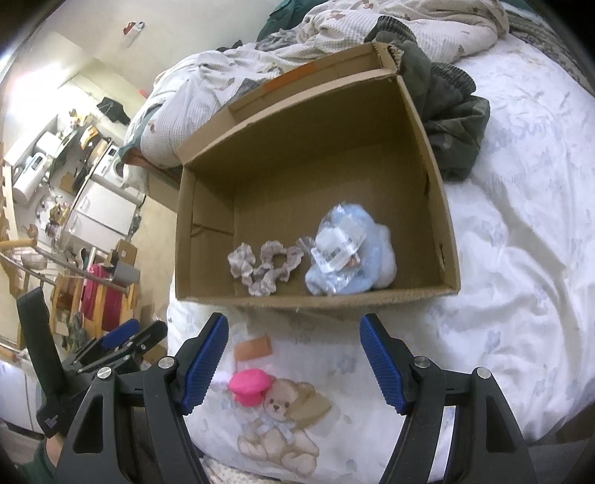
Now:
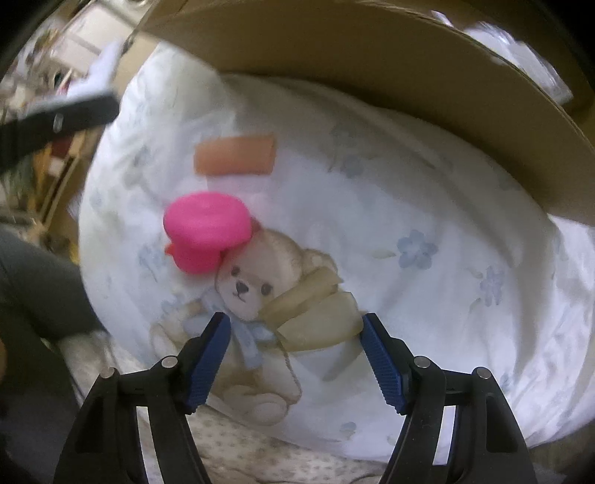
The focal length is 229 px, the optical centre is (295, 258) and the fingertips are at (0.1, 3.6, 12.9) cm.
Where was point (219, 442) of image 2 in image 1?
out of view
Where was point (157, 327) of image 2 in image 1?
[241, 437]
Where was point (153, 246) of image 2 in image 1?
[228, 399]
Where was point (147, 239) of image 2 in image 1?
[224, 396]
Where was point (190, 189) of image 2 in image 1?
[238, 370]
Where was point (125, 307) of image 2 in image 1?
[218, 433]
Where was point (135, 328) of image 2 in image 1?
[227, 443]
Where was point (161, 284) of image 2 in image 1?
[238, 416]
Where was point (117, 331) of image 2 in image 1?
[215, 449]
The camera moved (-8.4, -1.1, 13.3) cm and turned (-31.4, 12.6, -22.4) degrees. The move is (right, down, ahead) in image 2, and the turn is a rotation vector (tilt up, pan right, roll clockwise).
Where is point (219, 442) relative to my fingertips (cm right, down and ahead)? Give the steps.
In image 1: out of view, so can't triangulate
Estimated depth ~ 16.7 cm
Right of the camera ~ -7.7 cm
Down from the camera ~ 18.7 cm
From the fingertips = (right, down, depth) - fingertips = (-7.7, 18.7, 16.7) - (0.1, 3.6, 12.9) = (-7.8, 15.1, 3.8) cm
Between the fingers? no
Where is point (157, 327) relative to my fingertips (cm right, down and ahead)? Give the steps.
In image 1: (241, 437)
Lens distortion: too large to triangulate
Estimated depth ~ 13.9 cm
Right of the camera ~ -10.0 cm
Down from the camera ~ 5.0 cm
From the fingertips = (right, down, depth) - fingertips = (-10.0, 5.0, 13.9) - (0.1, 3.6, 12.9) = (-10.1, 1.4, 1.0) cm
Between the fingers? no
